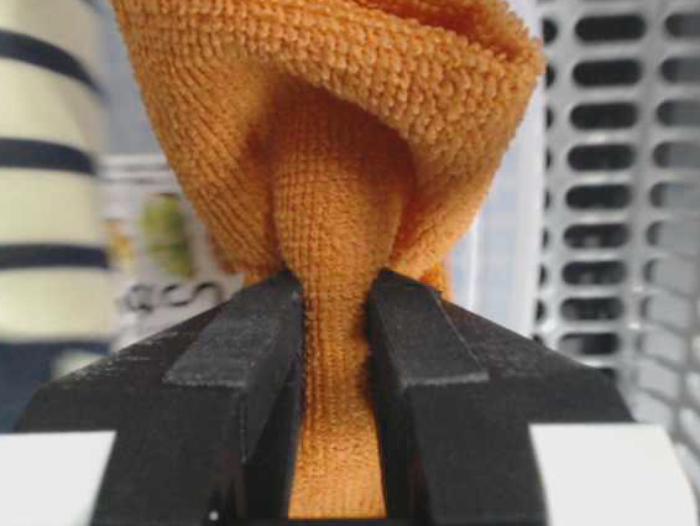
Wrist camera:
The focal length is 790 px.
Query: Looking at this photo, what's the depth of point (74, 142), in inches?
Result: Its depth is about 6.5 inches.
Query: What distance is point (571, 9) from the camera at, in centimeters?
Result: It's 23.5 centimeters away.
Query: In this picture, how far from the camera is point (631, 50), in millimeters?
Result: Roughly 242 millimeters from the viewpoint.
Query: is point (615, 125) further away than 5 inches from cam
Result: yes
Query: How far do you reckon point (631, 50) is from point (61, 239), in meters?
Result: That's roughly 0.178 meters.
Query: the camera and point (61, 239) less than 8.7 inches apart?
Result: yes
